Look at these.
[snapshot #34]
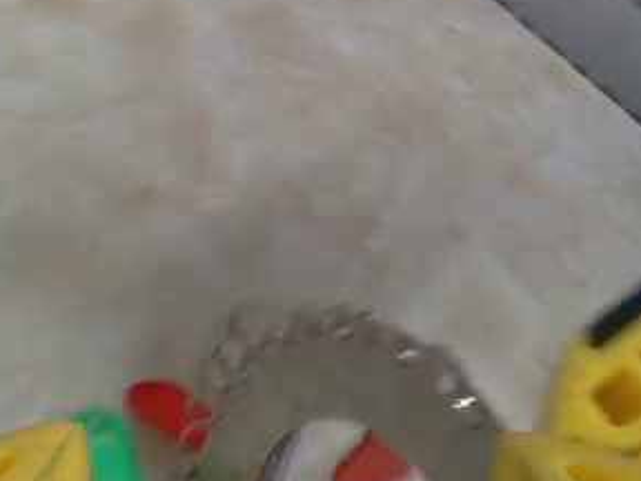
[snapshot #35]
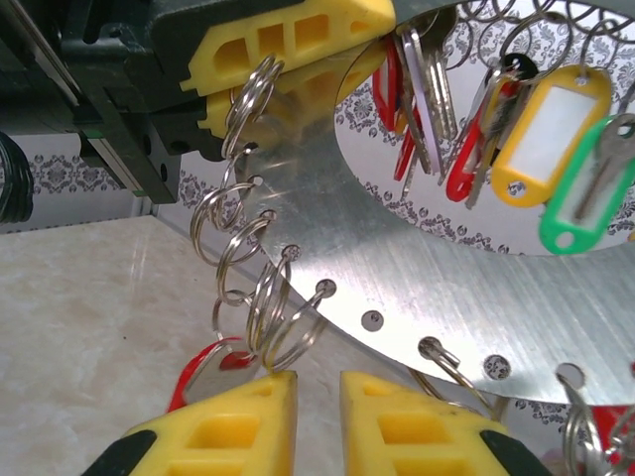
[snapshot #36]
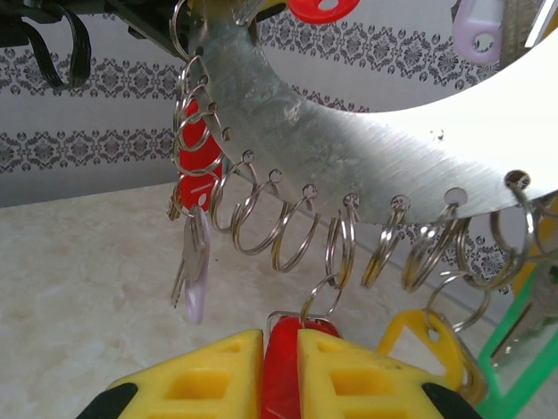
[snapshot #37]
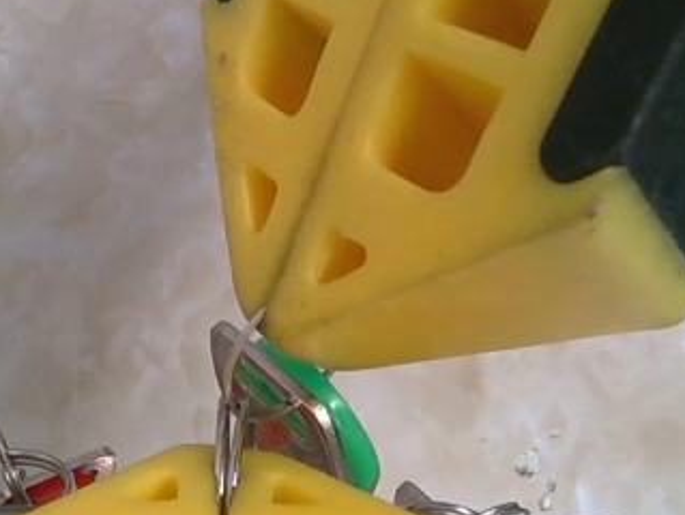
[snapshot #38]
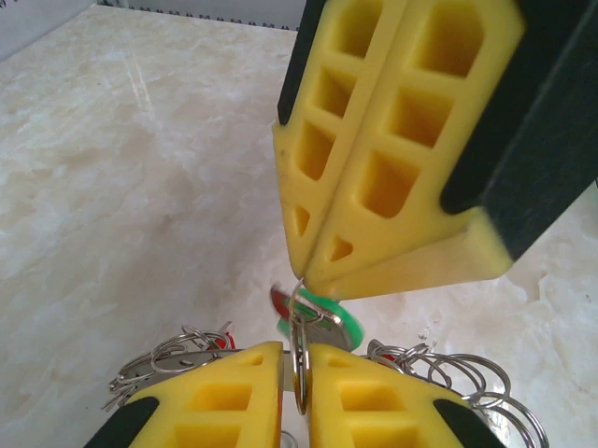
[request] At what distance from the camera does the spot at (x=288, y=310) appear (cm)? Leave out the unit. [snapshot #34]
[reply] 38.1
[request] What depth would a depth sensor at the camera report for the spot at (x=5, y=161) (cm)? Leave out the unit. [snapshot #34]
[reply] 35.8
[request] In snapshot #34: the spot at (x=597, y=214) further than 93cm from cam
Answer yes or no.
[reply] No.
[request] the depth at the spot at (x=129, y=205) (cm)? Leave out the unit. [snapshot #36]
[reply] 65.1
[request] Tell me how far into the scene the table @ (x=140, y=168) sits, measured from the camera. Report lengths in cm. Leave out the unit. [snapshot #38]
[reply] 34.9
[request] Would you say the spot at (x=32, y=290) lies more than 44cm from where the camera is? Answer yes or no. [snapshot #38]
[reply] No.
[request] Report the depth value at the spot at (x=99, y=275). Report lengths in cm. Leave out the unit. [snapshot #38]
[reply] 27.4
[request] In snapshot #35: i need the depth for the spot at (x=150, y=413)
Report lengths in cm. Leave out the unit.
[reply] 39.3
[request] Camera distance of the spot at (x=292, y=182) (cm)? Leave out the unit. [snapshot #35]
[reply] 9.5
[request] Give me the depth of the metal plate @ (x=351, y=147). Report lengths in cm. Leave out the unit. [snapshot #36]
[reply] 8.6
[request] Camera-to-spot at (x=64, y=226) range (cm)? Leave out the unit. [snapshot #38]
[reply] 30.4
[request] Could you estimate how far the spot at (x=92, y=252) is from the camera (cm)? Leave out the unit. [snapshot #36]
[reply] 50.6
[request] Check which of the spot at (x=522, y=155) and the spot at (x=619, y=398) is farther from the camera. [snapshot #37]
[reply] spot at (x=619, y=398)
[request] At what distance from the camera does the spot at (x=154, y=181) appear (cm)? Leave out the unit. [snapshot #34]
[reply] 38.9
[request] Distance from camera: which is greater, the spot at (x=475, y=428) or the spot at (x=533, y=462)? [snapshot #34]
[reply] spot at (x=475, y=428)
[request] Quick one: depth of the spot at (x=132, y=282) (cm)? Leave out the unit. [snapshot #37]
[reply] 29.2
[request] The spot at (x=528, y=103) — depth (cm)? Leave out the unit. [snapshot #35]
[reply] 12.8
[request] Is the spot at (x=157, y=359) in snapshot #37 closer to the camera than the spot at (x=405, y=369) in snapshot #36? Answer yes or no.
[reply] No.
